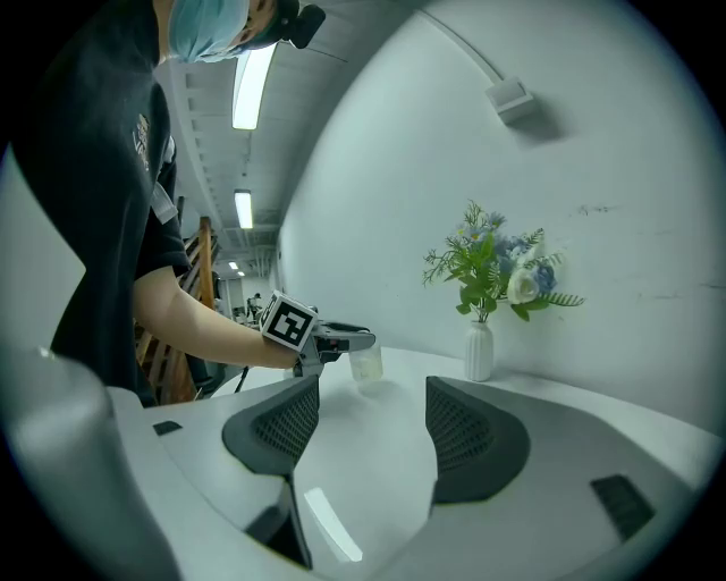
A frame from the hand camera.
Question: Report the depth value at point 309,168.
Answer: That's 149.3 cm.

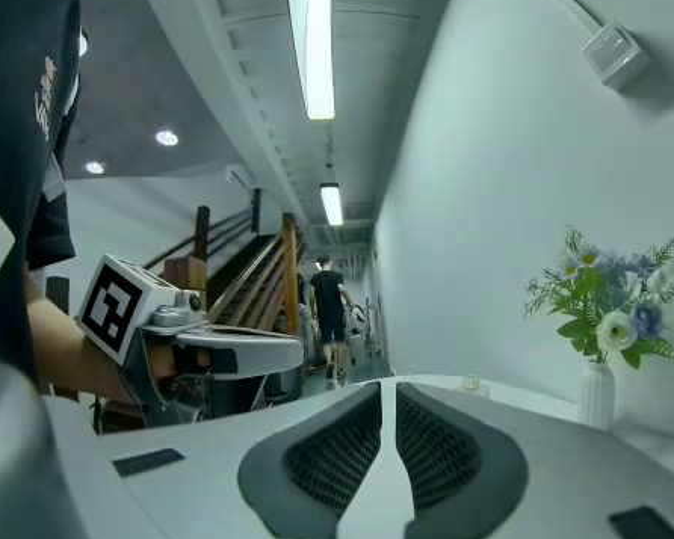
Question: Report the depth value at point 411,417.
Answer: That's 8.1 cm.

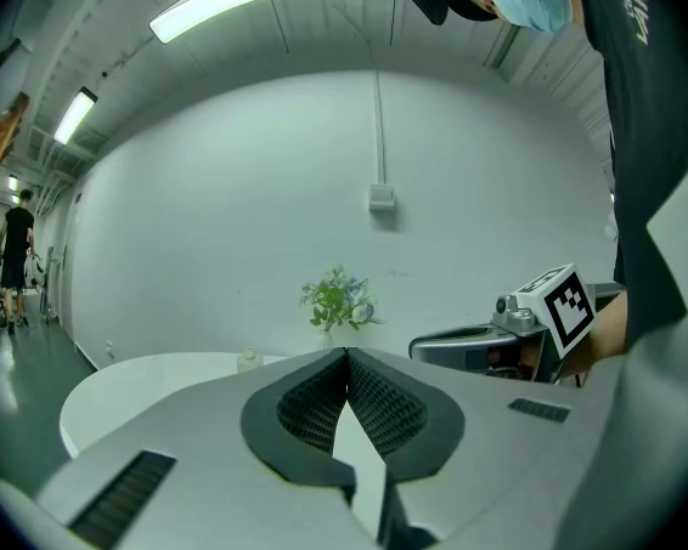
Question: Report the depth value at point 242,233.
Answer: That's 71.8 cm.

